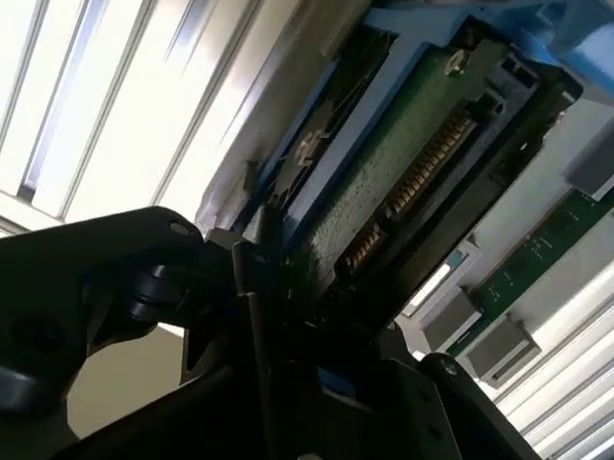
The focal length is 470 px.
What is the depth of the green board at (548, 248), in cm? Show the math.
Real span: about 1.9 cm
Edges: (533, 232), (559, 259)
Span in pixels = sqrt((559 - 533)^2 + (259 - 232)^2) = 37 px
Depth = focal length * real span / span in pixels = 470 * 1.9 / 37 = 24.1 cm
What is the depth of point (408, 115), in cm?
11.2
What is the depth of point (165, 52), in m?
0.211
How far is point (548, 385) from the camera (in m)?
0.307
